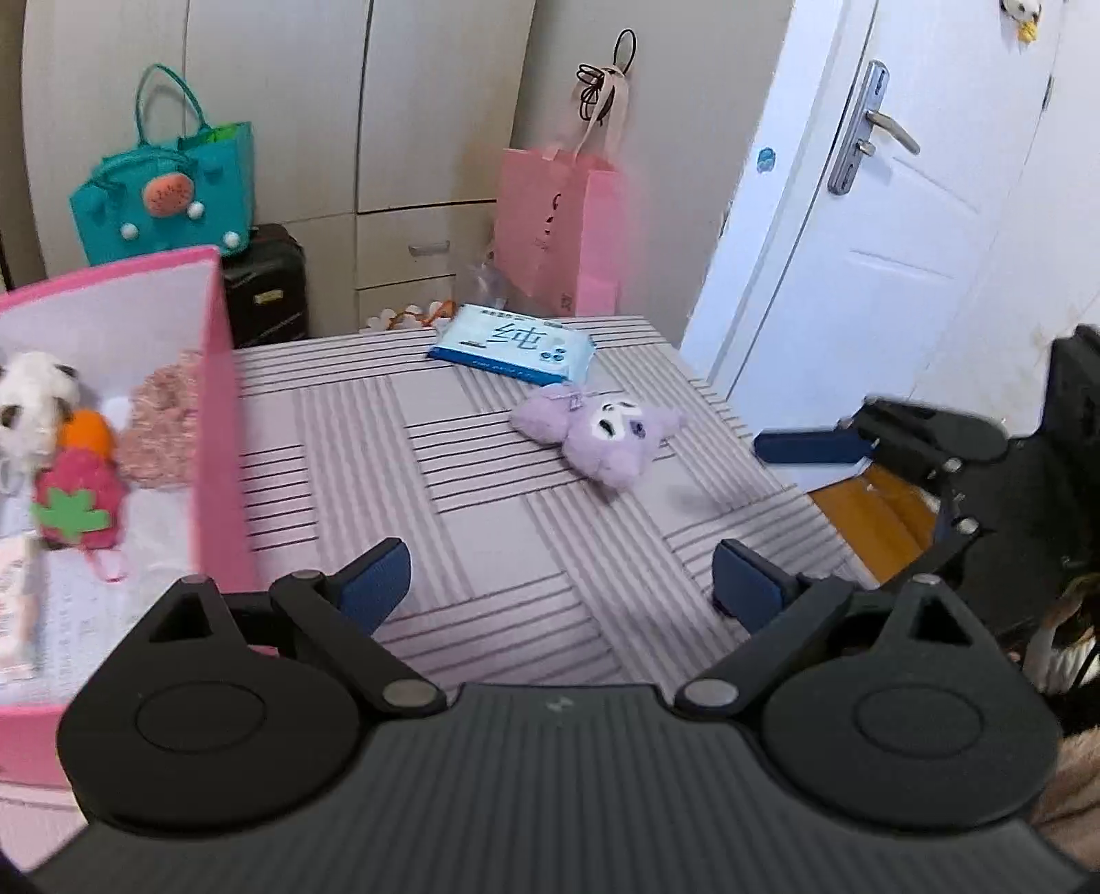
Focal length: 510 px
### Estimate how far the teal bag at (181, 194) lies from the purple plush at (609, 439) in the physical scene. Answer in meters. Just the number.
0.735

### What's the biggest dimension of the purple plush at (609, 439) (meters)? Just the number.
0.102

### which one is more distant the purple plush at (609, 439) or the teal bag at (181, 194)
teal bag

